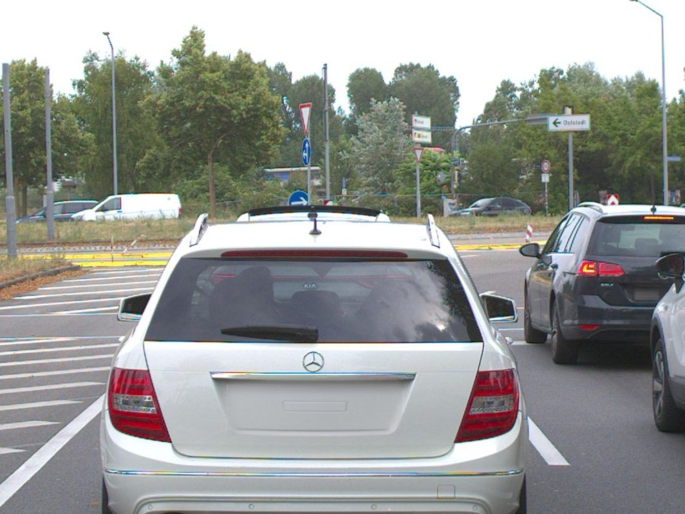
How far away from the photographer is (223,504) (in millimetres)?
8268

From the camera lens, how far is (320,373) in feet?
27.2

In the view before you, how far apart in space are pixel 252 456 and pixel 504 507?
3.18 feet

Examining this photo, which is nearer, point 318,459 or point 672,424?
point 318,459

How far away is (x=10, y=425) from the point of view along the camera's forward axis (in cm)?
1491

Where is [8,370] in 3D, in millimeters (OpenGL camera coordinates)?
(-2908, -979, -19266)

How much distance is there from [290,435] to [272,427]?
7cm

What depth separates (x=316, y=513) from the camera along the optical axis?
27.0ft

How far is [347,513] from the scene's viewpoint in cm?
823

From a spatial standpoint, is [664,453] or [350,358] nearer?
[350,358]

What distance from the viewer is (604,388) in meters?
17.8

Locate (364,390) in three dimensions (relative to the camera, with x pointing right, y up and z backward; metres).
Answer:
(0.08, -0.50, -8.29)

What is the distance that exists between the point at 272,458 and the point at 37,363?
12009 mm

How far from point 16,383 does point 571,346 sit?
526cm

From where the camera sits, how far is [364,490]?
8.22 metres

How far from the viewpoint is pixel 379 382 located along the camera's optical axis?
27.2 ft

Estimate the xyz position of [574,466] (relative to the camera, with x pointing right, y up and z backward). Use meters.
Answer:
(1.34, -1.20, -12.72)

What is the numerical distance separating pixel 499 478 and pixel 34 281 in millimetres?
24813

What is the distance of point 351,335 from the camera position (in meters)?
8.35

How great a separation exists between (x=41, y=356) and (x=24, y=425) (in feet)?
20.2

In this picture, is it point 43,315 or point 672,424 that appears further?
point 43,315

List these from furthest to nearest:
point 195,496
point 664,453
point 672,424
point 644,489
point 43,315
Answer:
1. point 43,315
2. point 672,424
3. point 664,453
4. point 644,489
5. point 195,496

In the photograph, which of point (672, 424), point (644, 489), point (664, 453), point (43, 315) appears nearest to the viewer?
point (644, 489)
